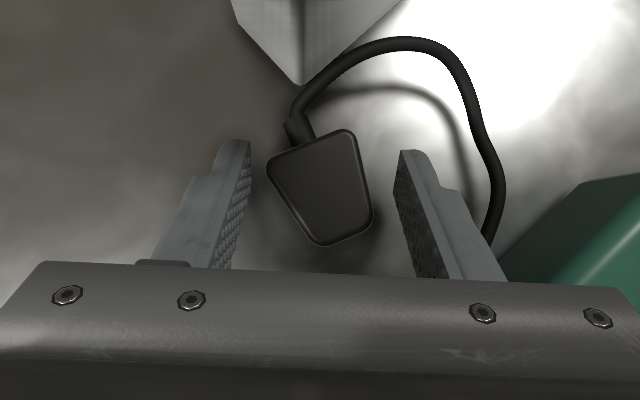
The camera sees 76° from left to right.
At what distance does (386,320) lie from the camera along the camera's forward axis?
0.07m

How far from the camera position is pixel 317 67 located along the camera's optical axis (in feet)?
0.58

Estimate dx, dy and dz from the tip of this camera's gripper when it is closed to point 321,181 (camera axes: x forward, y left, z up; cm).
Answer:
(-0.1, 0.1, -0.6)

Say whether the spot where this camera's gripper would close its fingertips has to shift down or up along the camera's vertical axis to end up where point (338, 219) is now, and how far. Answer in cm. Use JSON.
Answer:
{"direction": "down", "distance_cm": 2.1}

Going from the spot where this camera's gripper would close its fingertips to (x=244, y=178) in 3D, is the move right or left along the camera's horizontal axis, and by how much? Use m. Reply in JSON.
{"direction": "left", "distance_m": 0.028}

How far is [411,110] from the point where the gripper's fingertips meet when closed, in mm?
56

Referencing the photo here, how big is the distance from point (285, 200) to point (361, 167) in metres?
0.03

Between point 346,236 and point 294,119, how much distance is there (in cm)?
5.2

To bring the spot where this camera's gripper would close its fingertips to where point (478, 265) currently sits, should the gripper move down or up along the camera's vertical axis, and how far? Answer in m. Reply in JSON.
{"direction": "down", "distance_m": 0.029}

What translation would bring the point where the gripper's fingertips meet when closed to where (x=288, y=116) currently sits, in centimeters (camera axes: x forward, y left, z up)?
(2.5, 1.6, 2.5)

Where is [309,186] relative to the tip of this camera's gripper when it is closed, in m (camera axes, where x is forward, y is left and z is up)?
(-0.001, 0.006, -0.008)

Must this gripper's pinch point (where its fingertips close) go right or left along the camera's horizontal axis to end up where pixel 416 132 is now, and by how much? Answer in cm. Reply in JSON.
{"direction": "right", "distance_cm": 4.3}

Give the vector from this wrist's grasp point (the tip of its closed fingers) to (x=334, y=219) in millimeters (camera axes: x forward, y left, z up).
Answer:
(-2, -4, -21)

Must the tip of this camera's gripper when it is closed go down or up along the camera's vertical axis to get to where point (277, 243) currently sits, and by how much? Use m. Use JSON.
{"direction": "down", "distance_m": 0.032}

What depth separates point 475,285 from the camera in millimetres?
78

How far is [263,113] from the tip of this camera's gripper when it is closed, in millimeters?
45

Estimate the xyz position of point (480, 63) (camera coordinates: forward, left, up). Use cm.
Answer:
(19.3, -7.5, 6.4)

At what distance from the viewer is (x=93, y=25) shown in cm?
18.8

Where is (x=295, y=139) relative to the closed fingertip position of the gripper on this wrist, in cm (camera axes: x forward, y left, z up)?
(0.6, 1.2, 1.2)

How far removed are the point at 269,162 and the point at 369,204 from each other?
43 mm
